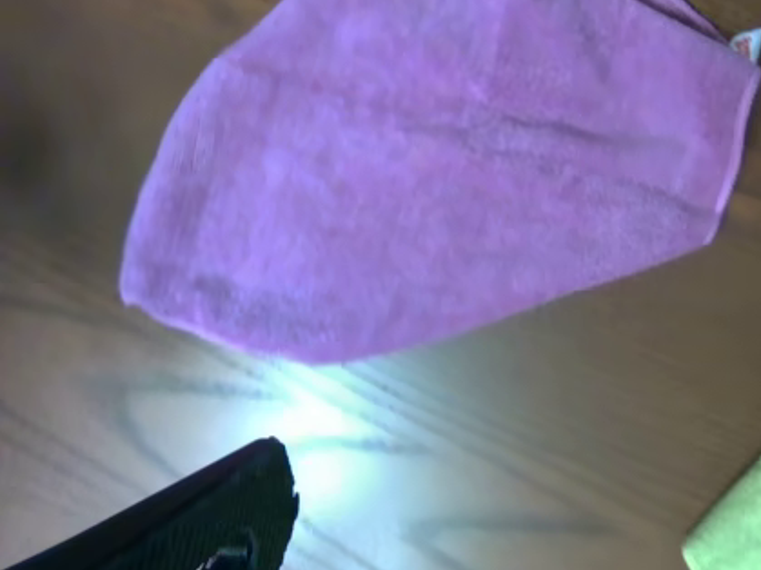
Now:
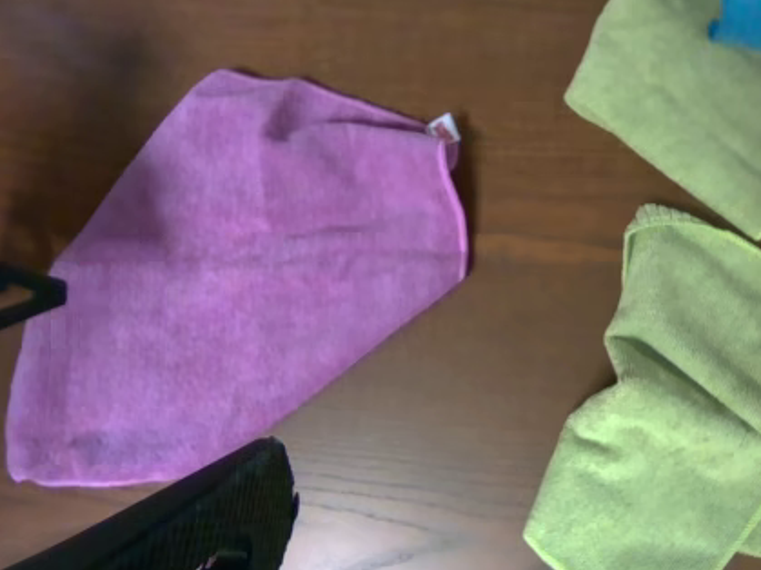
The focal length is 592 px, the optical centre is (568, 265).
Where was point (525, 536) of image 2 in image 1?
[686, 555]
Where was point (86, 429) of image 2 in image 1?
[213, 271]
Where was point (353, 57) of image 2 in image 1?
out of view
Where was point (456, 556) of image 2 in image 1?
[598, 543]
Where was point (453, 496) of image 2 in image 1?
[614, 481]
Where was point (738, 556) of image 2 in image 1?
out of view
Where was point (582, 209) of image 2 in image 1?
out of view
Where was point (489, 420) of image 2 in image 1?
[680, 414]
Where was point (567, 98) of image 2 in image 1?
out of view
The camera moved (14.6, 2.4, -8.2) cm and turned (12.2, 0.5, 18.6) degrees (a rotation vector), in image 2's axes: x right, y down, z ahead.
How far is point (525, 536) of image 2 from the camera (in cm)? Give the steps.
Match in image 1: (686, 555)
Lens distortion: small
With the camera's turn undone = (686, 555) rotated by (-12.2, -0.5, -18.6) degrees = (816, 666)
Parallax in x = 816 - 525 = 291 px
Pixels from centre = 816 - 568 = 248 px
Depth = (focal length * move right - pixels from centre * move ahead) / parallax = (592 * 14.6 - 248 * (-8.2)) / 291 = (8643.2 - (-2033.6)) / 291 = 10676.8 / 291 = 36.7 cm
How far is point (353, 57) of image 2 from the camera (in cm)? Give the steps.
Match in image 1: out of view, so can't triangulate
Depth by eye ~ 43.5 cm
